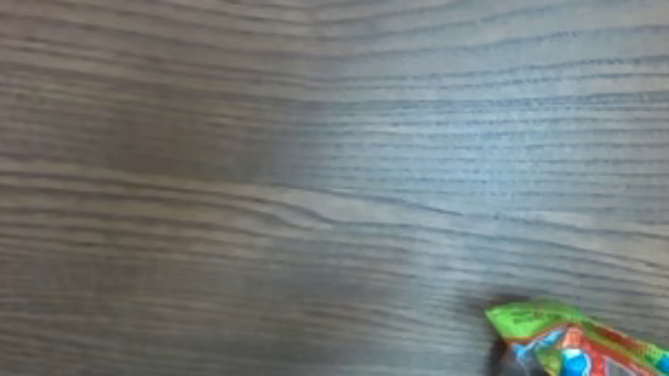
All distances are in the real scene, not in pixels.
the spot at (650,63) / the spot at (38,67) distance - 28.3 centimetres.
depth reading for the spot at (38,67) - 34.5 centimetres.
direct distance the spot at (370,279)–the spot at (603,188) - 12.4 centimetres.
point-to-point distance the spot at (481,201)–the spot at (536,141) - 4.0 centimetres.
